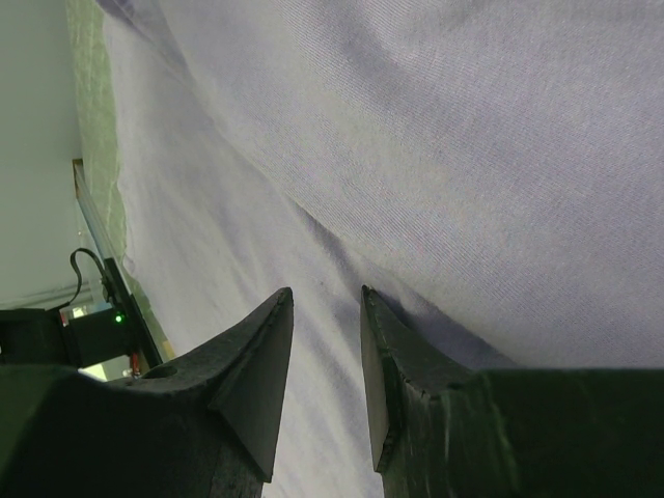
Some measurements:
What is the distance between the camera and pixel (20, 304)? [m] Approximately 0.732 metres
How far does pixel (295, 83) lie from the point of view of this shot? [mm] Approximately 159 millimetres
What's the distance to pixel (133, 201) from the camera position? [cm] Approximately 39.8 centimetres
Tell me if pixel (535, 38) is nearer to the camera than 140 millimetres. Yes
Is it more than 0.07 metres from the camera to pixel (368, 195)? Yes
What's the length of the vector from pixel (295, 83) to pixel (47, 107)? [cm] Approximately 56.4 centimetres
